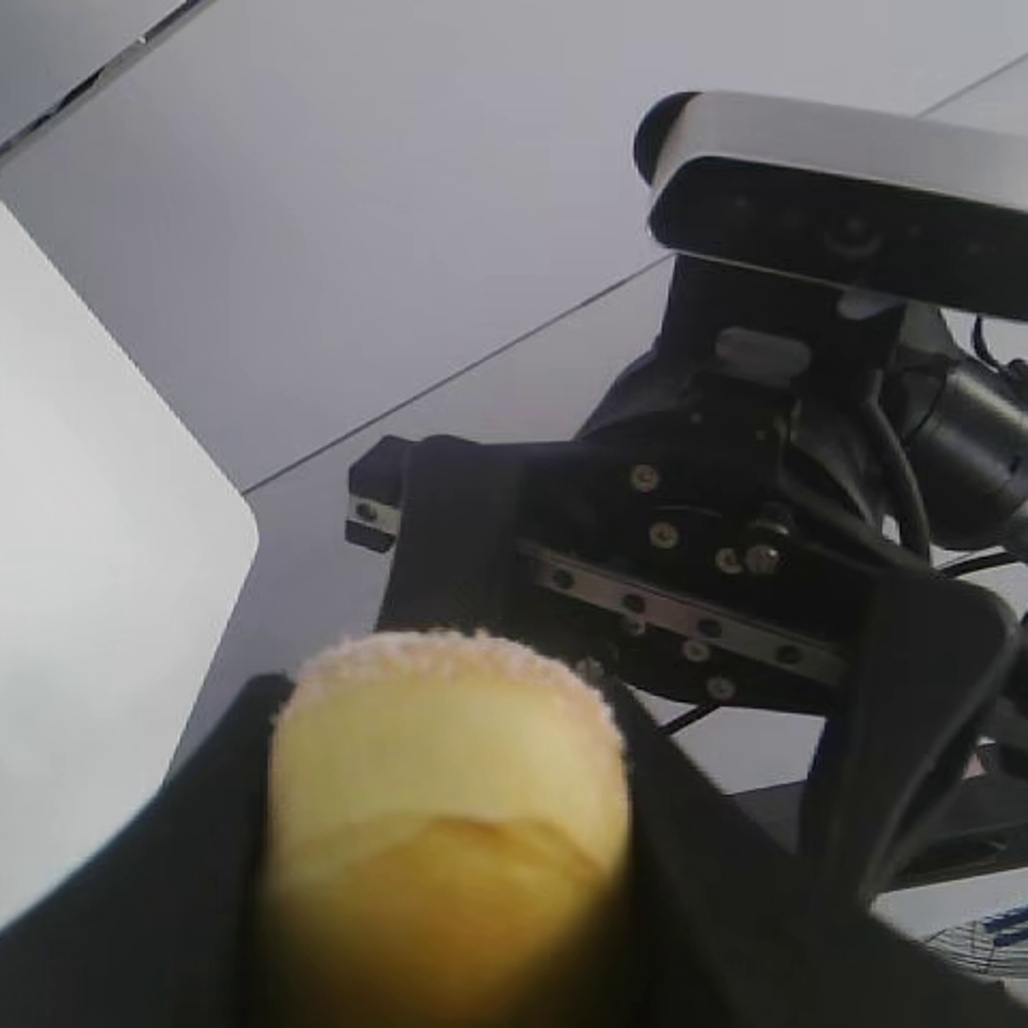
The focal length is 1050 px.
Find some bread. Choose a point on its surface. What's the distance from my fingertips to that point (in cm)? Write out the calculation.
Where the fingertips would meet: pixel (434, 756), depth ≈ 12.0 cm
Bread: pixel (448, 840), depth ≈ 7.8 cm
Forward = object depth - fingertip depth = 7.8 - 12.0 = -4.2 cm
Right of the fingertips ≈ 0.0 cm
Down from the fingertips ≈ -0.5 cm
Total distance = sqrt(forward^2 + right^2 + down^2) = sqrt((-4.2)^2 + 0.0^2 + (-0.5)^2) = 4.2 cm
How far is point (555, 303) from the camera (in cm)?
85.5
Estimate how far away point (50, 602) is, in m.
0.524
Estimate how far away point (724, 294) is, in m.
0.205
